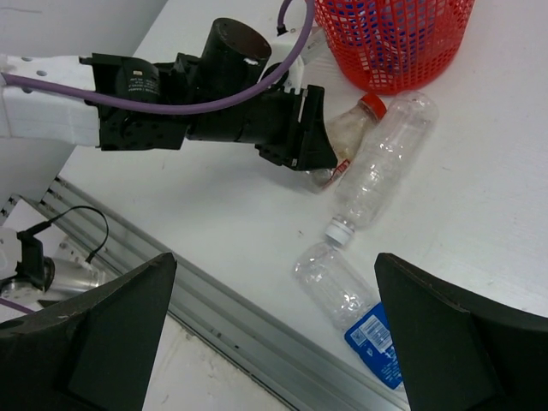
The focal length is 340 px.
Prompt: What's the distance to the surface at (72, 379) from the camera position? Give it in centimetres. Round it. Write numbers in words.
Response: eight centimetres

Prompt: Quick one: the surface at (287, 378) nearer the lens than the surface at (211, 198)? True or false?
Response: true

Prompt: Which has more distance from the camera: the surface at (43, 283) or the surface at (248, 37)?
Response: the surface at (43, 283)

